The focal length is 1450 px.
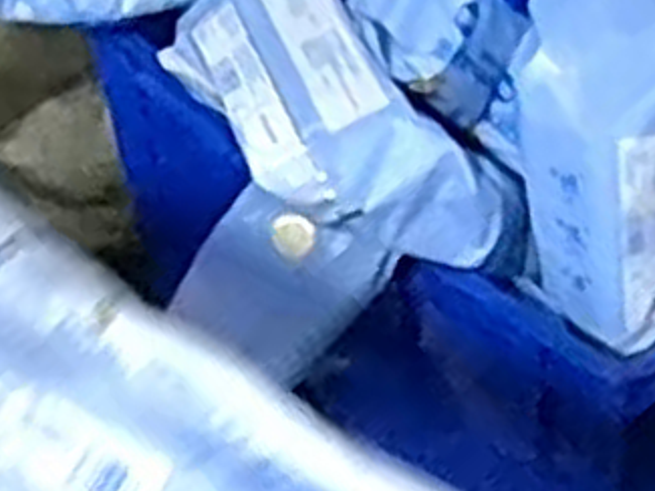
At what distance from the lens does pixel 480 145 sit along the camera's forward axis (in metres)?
1.002

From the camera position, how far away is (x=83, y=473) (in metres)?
0.526

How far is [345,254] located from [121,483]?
46.4 centimetres

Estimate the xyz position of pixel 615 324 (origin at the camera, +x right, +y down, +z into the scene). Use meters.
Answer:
(0.191, 0.053, 0.946)

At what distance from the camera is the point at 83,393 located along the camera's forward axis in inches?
20.95

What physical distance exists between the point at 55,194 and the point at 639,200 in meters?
0.917

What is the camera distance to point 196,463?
0.504 metres

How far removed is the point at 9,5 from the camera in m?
1.078

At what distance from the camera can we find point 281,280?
98.8 centimetres

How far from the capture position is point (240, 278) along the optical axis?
39.36 inches

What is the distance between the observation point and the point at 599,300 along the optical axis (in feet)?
3.107

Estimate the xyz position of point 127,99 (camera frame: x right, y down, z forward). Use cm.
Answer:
(-16.0, -11.8, 118.9)

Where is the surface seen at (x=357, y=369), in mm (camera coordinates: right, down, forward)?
(24, 95, 1109)

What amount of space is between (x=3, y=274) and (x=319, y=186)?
1.072 ft

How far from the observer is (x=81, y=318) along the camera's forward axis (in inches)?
21.48
